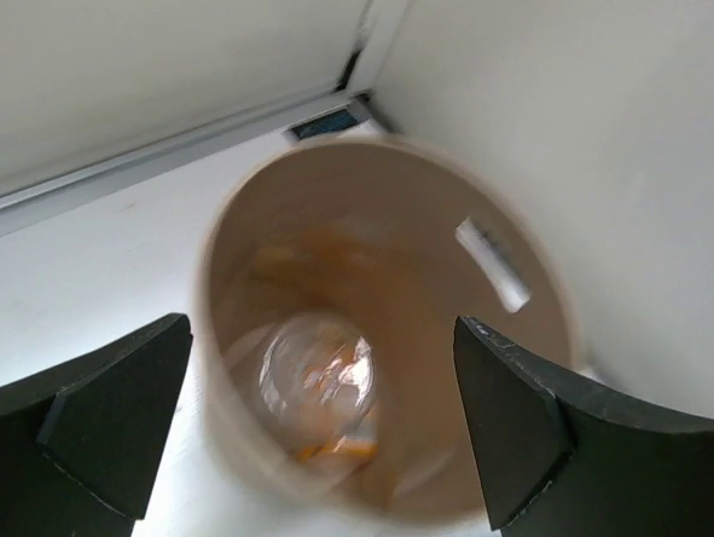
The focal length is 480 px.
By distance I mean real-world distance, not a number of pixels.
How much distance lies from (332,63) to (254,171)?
45.5cm

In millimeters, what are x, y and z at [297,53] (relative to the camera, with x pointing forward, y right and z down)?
(554, -70, -252)

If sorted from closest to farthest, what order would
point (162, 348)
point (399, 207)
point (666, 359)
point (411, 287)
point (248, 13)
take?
1. point (162, 348)
2. point (399, 207)
3. point (411, 287)
4. point (248, 13)
5. point (666, 359)

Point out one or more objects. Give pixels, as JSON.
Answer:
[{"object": "clear bottle", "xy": [315, 373]}]

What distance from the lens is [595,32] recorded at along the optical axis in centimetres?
45.9

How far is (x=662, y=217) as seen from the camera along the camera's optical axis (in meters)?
0.49

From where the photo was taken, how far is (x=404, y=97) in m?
0.67

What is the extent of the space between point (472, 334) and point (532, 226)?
0.52 m

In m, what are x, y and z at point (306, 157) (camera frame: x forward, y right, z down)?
(0.245, -0.026, -0.057)

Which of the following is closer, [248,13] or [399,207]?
[399,207]

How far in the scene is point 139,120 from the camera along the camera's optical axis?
47.5cm

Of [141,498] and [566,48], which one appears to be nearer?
[141,498]

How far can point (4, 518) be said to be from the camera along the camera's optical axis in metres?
0.07

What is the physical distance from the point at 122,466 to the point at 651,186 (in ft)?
1.75

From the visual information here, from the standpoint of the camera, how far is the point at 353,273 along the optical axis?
365 mm

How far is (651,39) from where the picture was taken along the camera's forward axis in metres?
0.43

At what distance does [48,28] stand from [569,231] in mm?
554

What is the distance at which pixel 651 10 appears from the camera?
0.42 metres
